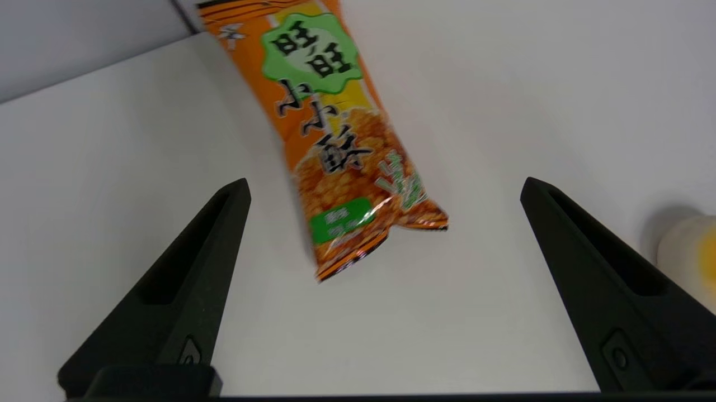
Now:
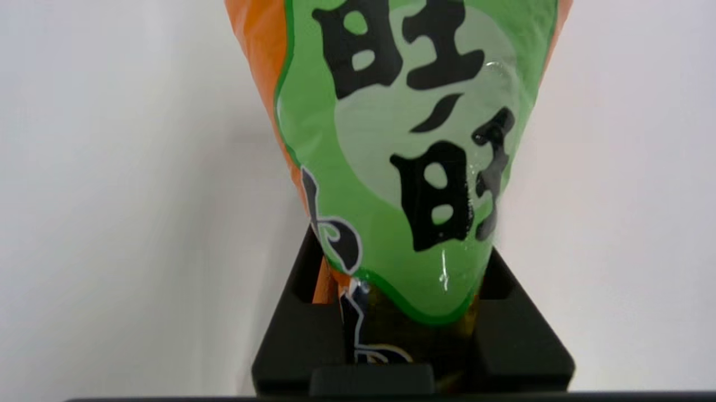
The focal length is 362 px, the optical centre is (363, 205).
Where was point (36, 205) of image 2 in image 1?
[154, 190]
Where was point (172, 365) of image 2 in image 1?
[260, 244]
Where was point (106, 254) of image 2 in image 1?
[203, 200]
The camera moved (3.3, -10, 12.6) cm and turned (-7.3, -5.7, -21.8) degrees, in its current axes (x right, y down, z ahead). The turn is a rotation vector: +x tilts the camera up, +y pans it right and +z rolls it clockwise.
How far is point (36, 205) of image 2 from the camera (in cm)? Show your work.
In image 1: (154, 190)
Lens distortion: small
With the camera's turn undone = (154, 190) rotated by (7.3, 5.7, 21.8) degrees = (222, 78)
Disparity in x = 222 - 36 = 186 px
Pixels from centre = 222 - 363 = -141 px
Depth = (focal length · move right - pixels from centre · move ahead) / disparity = (362 · 3.3 - (-141) · 12.6) / 186 = (1194.6 - (-1776.6)) / 186 = 2971.2 / 186 = 16.0 cm
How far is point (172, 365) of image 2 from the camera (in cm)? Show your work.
In image 1: (260, 244)
Lens distortion: small
With the camera's turn undone = (260, 244) rotated by (7.3, 5.7, 21.8) degrees = (299, 165)
Disparity in y = 165 - 365 = -200 px
Pixels from centre = 165 - 205 = -40 px
Depth = (focal length · move down - pixels from centre · move ahead) / disparity = (362 · (-10) - (-40) · 12.6) / (-200) = (-3620 - (-504)) / (-200) = -3116 / (-200) = 15.6 cm
